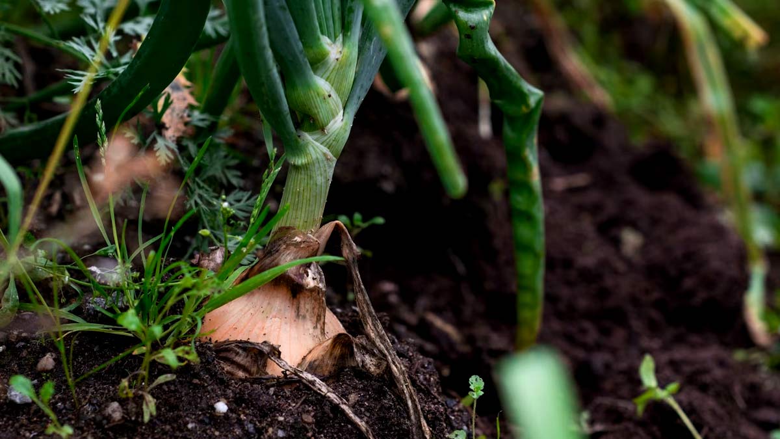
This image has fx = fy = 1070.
Judging by the image, how wide do you think the grass blade at (260, 281) is?
-> 4 mm
Which has more distance from the camera: the small seedling at (359, 222) or the grass blade at (260, 281)?
A. the grass blade B. the small seedling
-> B
How far are the small seedling at (359, 222) and the grass blade at (260, 281) from each other?
A. 65 mm B. 109 mm C. 23 mm D. 38 mm
-> B
